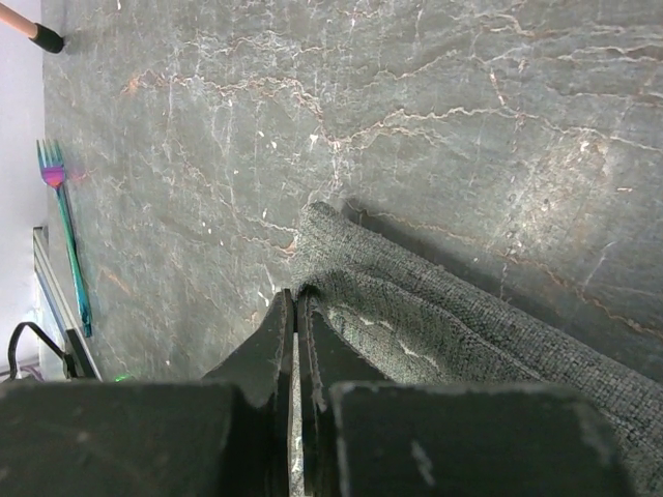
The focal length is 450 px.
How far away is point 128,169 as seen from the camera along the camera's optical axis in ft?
1.074

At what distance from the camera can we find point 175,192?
27.4 cm

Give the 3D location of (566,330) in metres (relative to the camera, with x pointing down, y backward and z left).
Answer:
(0.021, -0.119, -0.060)

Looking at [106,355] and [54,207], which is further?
[54,207]

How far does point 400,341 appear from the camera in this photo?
0.151 m

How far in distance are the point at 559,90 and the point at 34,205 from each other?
0.706 m

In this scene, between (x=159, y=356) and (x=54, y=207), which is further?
(x=54, y=207)

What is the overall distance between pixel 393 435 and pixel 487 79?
0.381ft

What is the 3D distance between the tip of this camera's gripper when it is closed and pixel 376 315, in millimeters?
29

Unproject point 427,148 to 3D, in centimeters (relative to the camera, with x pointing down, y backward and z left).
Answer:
(-3.1, -14.1, -2.9)

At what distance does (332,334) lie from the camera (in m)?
0.103

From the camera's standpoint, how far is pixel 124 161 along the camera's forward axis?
33.2cm

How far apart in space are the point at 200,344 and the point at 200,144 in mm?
125

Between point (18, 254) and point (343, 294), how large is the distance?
0.681m

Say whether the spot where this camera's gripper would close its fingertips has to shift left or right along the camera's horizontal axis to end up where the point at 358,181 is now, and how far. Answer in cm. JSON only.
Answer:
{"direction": "right", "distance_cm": 2.1}

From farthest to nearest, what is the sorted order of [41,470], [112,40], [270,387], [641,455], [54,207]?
[54,207]
[112,40]
[641,455]
[270,387]
[41,470]

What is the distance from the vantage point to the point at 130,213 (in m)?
0.339

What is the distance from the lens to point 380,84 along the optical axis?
0.150m

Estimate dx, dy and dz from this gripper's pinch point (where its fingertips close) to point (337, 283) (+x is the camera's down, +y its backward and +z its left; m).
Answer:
(-0.004, -0.020, -0.013)

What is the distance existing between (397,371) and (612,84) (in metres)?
0.102

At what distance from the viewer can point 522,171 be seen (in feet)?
0.398

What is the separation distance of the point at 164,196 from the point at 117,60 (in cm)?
11.6

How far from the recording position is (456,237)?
0.453ft

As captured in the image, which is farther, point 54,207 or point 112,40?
point 54,207

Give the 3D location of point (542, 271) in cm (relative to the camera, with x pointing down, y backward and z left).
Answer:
(0.6, -12.1, -5.5)

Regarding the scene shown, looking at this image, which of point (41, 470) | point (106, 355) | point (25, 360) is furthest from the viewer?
point (25, 360)

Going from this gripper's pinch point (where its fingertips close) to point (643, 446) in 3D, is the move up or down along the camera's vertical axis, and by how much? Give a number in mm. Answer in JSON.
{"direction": "down", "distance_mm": 27}
